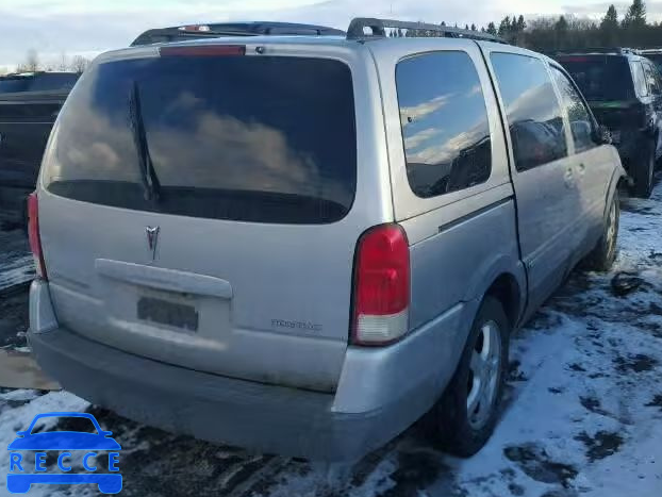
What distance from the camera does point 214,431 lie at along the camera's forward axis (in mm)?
2456

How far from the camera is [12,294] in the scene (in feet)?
17.5

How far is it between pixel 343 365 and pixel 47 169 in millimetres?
1687

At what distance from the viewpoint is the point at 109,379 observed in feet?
8.78

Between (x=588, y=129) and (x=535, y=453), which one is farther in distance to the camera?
(x=588, y=129)

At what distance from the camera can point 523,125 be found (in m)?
3.62

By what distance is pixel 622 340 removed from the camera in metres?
4.42

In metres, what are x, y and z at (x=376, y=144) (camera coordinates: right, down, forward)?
(0.16, -0.36, 2.33)

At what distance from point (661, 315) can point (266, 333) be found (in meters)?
3.58

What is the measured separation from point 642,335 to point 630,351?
0.31 meters

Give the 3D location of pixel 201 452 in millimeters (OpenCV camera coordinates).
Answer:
(-609, 963, 3147)

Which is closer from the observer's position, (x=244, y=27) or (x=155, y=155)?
(x=155, y=155)

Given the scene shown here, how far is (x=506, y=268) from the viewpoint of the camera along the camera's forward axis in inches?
127

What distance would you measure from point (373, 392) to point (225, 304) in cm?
63

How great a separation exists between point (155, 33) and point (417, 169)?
327 centimetres

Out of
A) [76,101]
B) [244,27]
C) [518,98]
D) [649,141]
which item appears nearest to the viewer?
[76,101]

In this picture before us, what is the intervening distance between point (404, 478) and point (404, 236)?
1215 mm

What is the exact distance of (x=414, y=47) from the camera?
108 inches

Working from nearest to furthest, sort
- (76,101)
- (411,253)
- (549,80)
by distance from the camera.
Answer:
1. (411,253)
2. (76,101)
3. (549,80)

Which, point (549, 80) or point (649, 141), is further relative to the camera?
point (649, 141)

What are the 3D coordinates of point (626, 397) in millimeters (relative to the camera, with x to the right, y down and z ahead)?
(1623, 819, 3671)

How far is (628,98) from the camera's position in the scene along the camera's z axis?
8.31 metres

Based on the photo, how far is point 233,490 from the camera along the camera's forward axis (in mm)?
2865
